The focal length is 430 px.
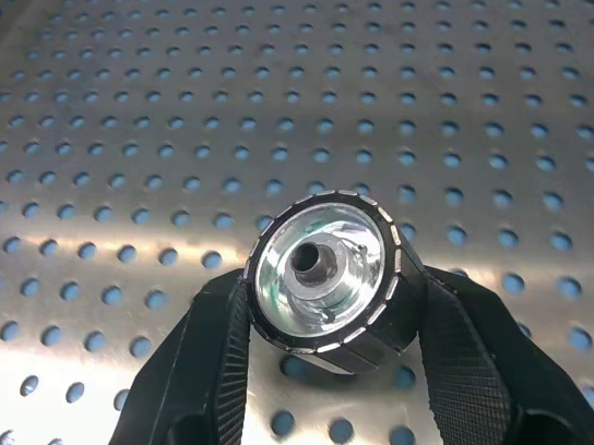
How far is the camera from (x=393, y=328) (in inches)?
3.69

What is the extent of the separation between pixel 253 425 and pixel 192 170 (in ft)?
0.328

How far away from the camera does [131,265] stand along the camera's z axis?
15.3cm

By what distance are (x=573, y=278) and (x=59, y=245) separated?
0.590 feet

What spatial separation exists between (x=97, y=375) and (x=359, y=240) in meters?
0.096

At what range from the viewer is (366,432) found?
0.119m

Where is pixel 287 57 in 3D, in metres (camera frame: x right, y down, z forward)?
(-0.005, -0.079, 0.208)

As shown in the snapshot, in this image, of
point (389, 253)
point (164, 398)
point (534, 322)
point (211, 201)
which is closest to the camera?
point (164, 398)

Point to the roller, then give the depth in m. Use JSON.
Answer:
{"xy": [325, 277], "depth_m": 0.094}

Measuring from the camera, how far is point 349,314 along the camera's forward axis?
0.090 metres

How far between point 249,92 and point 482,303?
151 millimetres

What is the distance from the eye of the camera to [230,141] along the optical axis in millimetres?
182

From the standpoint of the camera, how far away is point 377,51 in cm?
20.5

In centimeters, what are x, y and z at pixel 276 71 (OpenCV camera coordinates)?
(-1.0, -7.1, 20.3)

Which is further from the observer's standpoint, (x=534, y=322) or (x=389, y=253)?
(x=534, y=322)

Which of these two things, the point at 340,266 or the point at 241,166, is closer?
the point at 340,266

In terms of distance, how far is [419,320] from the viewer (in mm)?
99

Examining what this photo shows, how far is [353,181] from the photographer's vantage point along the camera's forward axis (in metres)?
0.166
